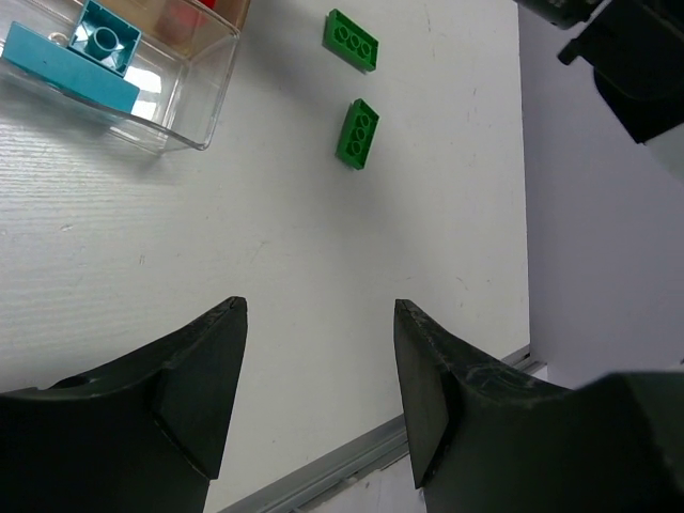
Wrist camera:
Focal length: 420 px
Operator: Taking point (648, 110) as the reference, how far behind it is point (651, 226) in depth?
Robot: 42.3 cm
Operator: Report the depth value at point (281, 455).
Robot: 36.9 cm
Operator: Could you estimate how far point (224, 481) is from the camera?
Robot: 33.0 cm
Operator: Can you tell me whether point (145, 448) or point (134, 307) is closer to the camera?
Robot: point (145, 448)
